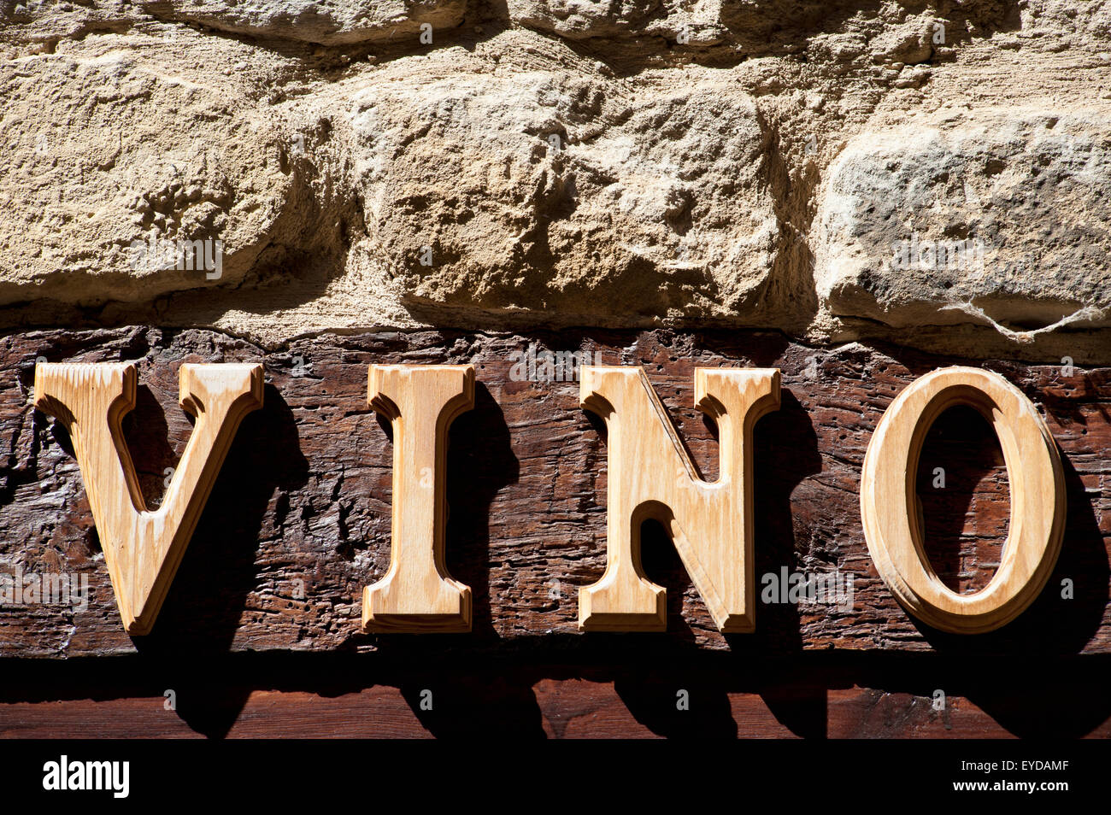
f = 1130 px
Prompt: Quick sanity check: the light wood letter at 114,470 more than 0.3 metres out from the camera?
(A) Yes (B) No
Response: A

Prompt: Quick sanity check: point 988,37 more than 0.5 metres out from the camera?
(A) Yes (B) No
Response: A

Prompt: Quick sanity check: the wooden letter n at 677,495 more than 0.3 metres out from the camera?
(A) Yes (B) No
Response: A

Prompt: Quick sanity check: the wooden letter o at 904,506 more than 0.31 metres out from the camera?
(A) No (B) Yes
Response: B

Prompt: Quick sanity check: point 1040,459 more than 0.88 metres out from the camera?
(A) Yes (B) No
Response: B

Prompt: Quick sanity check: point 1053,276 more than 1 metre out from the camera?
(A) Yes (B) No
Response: B

